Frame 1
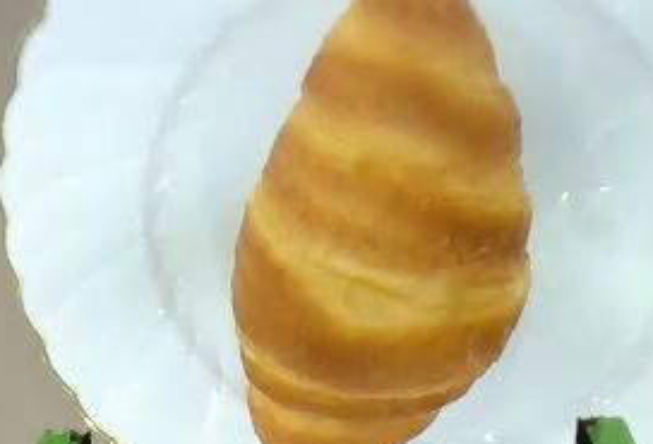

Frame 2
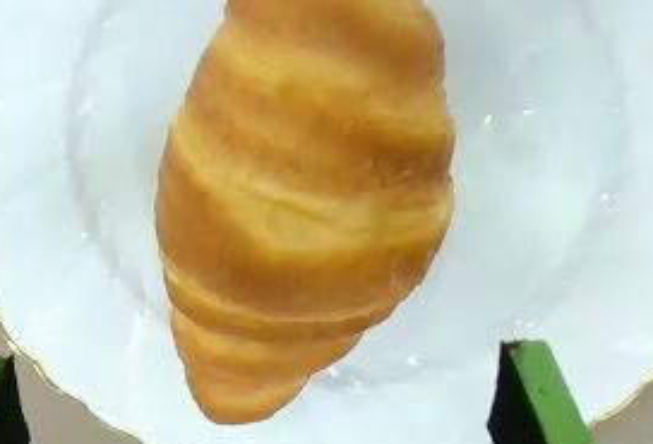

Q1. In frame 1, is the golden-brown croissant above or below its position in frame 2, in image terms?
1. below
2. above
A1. 1

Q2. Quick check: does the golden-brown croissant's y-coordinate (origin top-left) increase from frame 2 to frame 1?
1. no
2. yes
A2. 2

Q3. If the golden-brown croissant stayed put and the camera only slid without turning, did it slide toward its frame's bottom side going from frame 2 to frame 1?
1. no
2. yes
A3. 1

